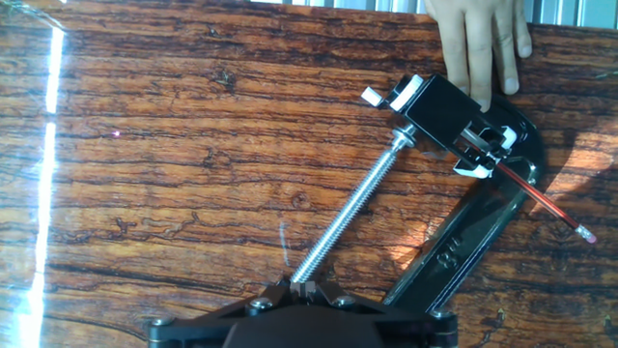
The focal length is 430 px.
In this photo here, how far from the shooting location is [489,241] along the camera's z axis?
39.3cm

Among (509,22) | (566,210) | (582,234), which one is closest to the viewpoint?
(582,234)

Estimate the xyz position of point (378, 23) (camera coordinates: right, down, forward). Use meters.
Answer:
(0.061, -0.135, 0.405)

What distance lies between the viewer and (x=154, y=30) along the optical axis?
0.403 meters

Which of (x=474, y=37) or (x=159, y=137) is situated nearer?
(x=474, y=37)

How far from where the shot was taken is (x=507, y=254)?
40.9 centimetres

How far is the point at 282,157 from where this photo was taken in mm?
407

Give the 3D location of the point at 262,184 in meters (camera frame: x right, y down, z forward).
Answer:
(-0.047, 0.013, 0.407)

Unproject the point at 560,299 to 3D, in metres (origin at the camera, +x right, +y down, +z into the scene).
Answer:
(0.233, 0.121, 0.410)

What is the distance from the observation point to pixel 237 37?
0.404 metres

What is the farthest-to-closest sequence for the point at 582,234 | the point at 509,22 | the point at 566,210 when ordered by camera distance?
the point at 566,210
the point at 509,22
the point at 582,234

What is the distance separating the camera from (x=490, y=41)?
1.231 ft

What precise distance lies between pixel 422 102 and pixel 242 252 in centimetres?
21.1

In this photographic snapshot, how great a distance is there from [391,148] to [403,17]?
123 millimetres

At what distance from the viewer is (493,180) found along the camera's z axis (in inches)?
15.38

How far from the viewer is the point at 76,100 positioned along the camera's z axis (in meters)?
0.404

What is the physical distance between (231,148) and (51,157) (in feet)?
0.544

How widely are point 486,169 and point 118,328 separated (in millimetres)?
354

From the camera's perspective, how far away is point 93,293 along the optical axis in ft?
1.339

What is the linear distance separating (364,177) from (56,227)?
29.0cm

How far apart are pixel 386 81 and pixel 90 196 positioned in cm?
29.5
